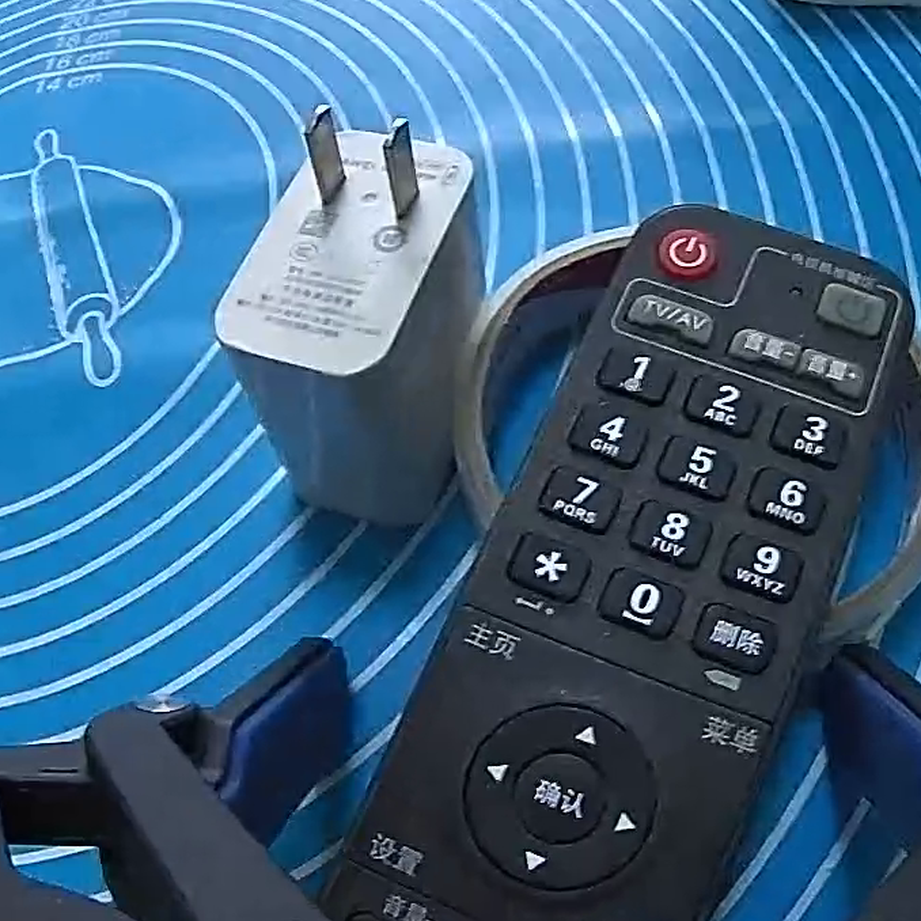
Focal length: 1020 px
Query: how far the black remote near [578, 757] from the white plug adapter near [344, 322]
Result: around 0.067 m
Query: Report the longest visible dimension of the white plug adapter near [344, 322].
Result: around 0.063 m
